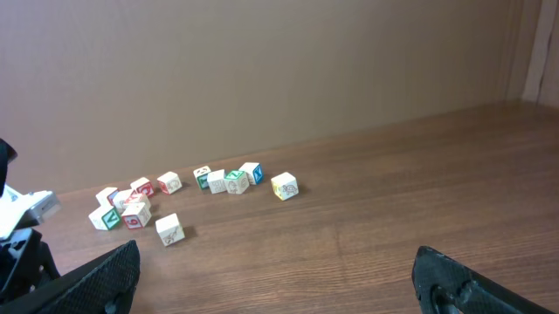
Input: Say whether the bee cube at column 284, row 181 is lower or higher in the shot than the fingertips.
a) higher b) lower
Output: a) higher
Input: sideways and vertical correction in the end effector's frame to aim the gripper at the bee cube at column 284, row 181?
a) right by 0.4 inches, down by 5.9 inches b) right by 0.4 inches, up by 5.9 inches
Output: a) right by 0.4 inches, down by 5.9 inches
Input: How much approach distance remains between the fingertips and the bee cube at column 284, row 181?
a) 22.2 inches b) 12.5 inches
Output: b) 12.5 inches
